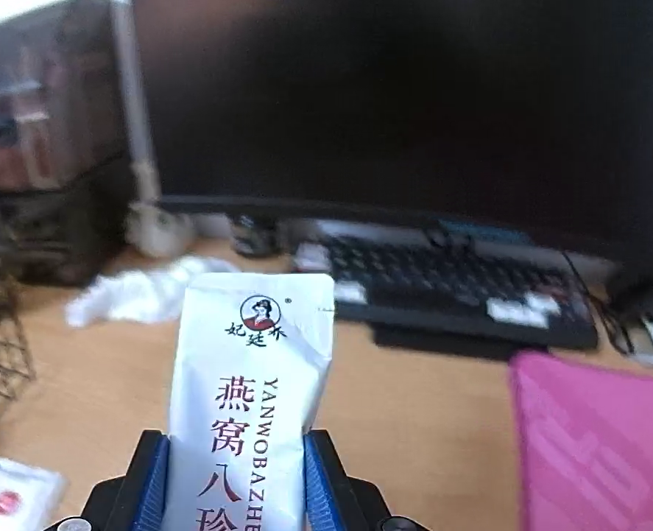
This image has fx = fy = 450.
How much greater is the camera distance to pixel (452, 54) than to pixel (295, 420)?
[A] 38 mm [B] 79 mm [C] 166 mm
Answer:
C
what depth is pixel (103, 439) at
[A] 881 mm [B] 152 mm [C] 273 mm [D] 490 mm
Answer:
C
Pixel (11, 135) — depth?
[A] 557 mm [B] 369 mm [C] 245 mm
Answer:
B
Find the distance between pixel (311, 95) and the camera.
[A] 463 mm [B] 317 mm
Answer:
B
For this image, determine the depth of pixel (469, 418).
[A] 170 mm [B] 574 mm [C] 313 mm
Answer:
C
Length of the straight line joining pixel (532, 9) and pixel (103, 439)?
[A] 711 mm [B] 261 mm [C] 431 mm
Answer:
C
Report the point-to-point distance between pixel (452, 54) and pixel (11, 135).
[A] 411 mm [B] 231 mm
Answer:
A
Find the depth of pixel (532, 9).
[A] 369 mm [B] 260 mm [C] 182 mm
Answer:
B
